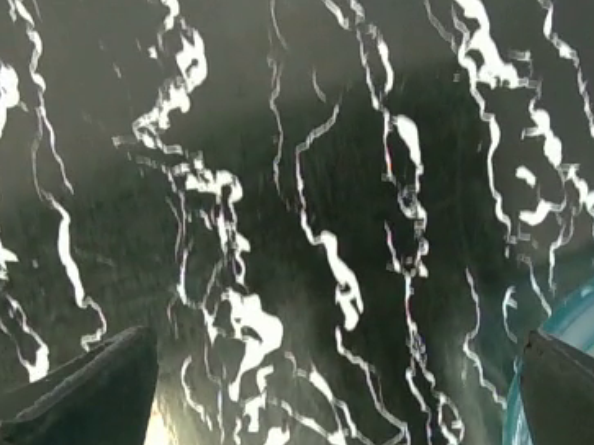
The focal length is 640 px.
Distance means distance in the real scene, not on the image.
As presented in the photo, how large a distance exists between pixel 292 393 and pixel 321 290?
5.8 centimetres

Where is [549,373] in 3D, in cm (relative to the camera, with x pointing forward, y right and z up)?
(12.4, 5.1, -3.0)

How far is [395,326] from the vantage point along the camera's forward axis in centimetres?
33.8

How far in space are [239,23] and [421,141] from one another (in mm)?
118

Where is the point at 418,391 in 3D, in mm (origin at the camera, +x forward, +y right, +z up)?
(335, 65, -91)

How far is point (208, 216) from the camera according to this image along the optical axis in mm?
355

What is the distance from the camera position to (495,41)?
339 mm

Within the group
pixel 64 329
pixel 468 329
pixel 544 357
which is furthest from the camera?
pixel 64 329

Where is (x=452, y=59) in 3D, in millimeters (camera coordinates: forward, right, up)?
(342, 83, 87)

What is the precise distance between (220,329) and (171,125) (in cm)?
11.5

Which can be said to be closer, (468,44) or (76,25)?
(468,44)

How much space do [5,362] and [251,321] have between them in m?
0.142

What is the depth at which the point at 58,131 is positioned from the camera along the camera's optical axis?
369 millimetres

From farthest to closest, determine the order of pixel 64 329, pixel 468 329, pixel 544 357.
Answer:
pixel 64 329 > pixel 468 329 > pixel 544 357

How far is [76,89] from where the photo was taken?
36.9 centimetres

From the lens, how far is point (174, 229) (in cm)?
35.7

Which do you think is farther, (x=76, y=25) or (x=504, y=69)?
(x=76, y=25)

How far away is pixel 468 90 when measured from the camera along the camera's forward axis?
34.0cm

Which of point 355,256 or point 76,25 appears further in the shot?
point 76,25

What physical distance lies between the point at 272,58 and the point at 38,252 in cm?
16.9

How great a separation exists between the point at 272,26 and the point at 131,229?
13.5 centimetres

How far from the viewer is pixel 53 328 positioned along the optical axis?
14.32 inches

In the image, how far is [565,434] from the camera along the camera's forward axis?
11.4 centimetres
